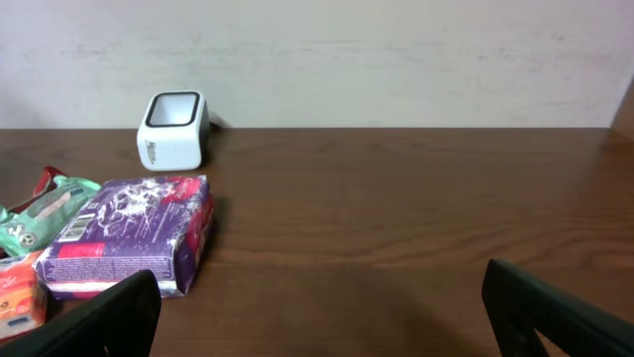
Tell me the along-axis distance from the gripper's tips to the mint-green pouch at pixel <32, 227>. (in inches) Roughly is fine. 8 inches more.
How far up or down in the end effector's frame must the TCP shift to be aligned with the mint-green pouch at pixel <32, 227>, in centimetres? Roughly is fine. Move 11 centimetres down.
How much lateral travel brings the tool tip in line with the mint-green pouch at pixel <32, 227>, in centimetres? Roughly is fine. Approximately 28 centimetres to the left.
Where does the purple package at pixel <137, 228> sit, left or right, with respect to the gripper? Left, judging by the image.
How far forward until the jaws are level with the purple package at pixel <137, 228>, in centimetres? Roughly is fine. Estimated 17 centimetres.
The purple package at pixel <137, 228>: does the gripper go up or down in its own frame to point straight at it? It's down in the gripper's frame.
